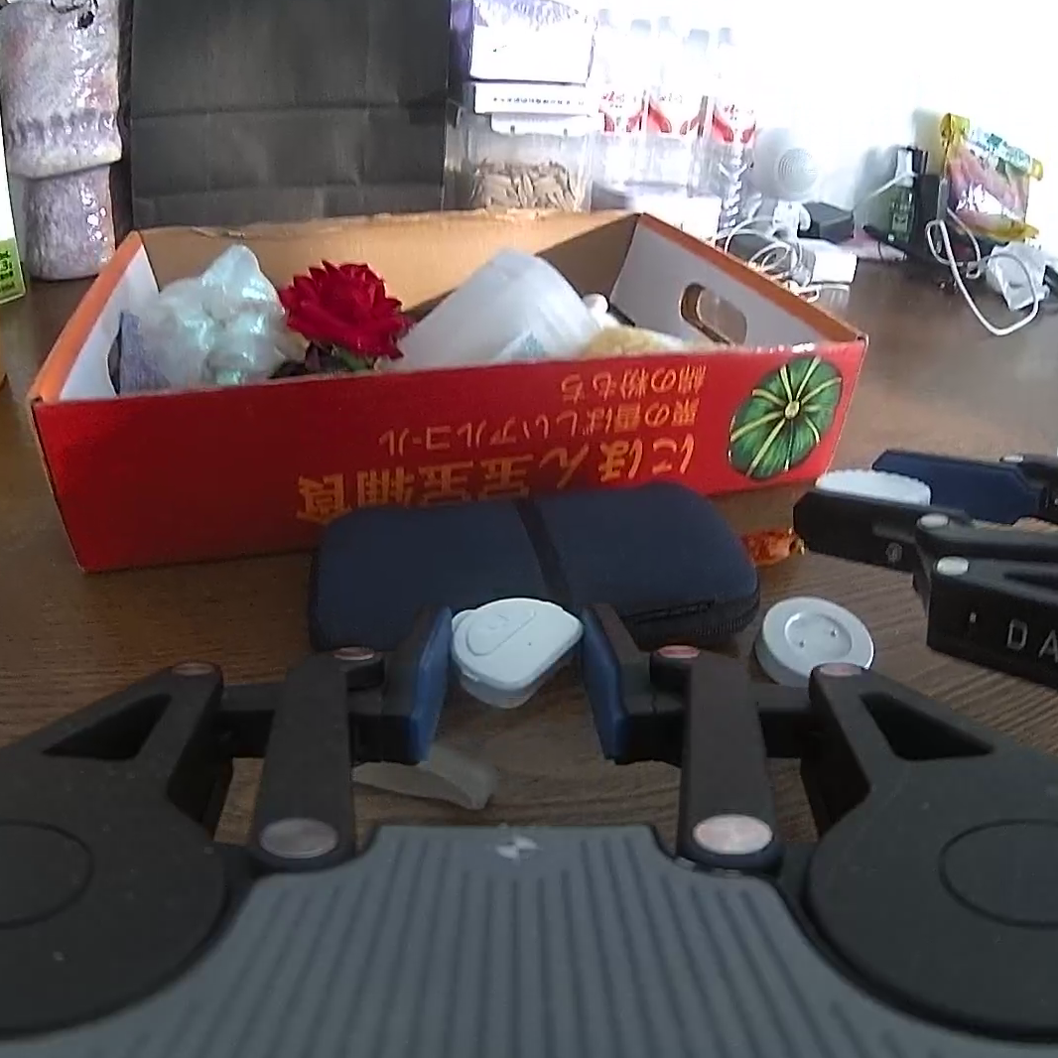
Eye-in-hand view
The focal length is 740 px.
Against the small pale tag, in depth from the camera, the dark navy pouch is farther.
Distance to the camera of the red cardboard box near x=445, y=453, compared with the small pale tag: farther.
the flat white disc is the destination; in depth from the camera, the small pale tag goes farther
In the photo, the red flower appears, relative to the small pale tag, more to the left.
